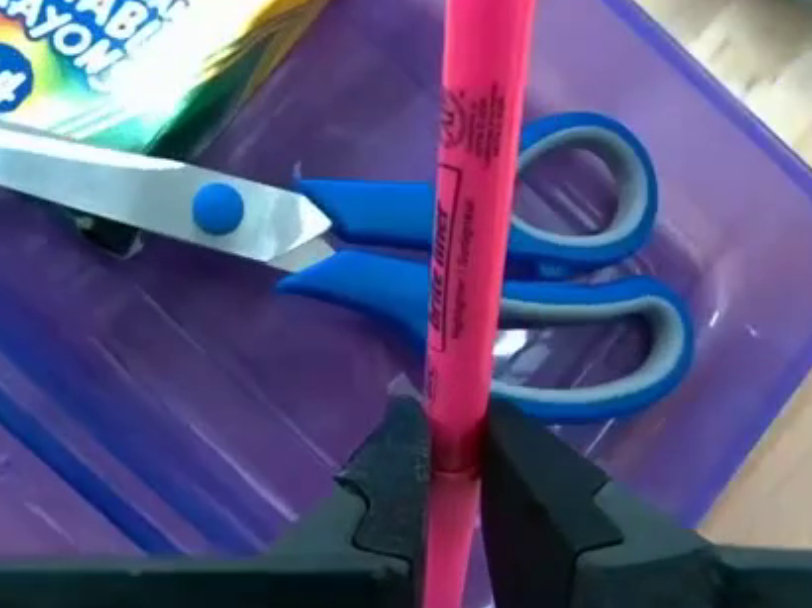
In which direction and by how much should the end effector translate sideways to align with the yellow crayon box near x=62, y=40? left: 0.082 meters
In the hand cam, gripper up or down to aim squarely at the pink marker near x=474, y=179? up
How deep is the yellow crayon box near x=62, y=40 relative to the fingertips, in the gripper's pointing direction? 0.049 meters
in the cam frame, jaws up or down toward the yellow crayon box near x=62, y=40 up
